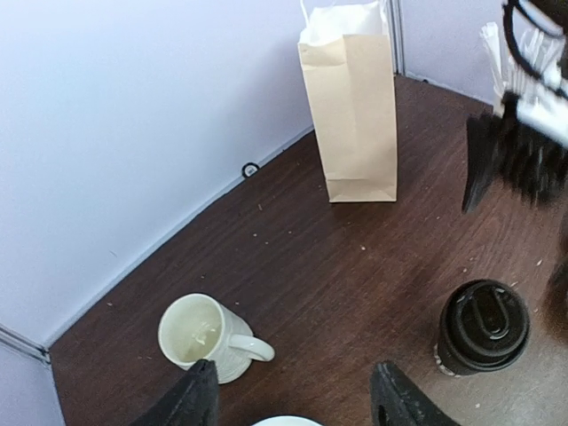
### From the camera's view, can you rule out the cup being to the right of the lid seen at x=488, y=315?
yes

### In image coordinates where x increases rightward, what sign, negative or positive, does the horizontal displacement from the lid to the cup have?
negative

